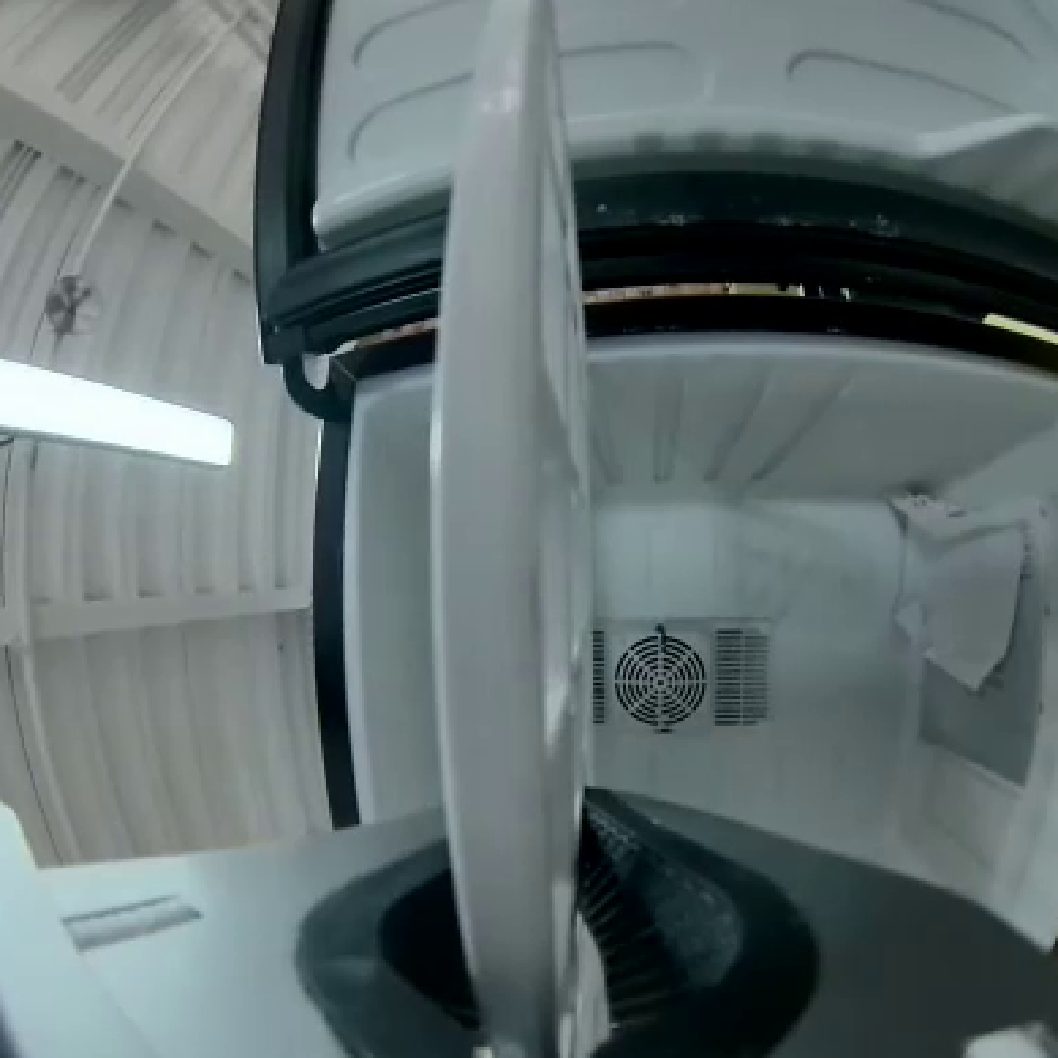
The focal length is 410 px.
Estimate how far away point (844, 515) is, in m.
0.23
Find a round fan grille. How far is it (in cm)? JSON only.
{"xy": [662, 675], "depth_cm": 24.7}
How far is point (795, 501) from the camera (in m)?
0.24
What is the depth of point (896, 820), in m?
0.21
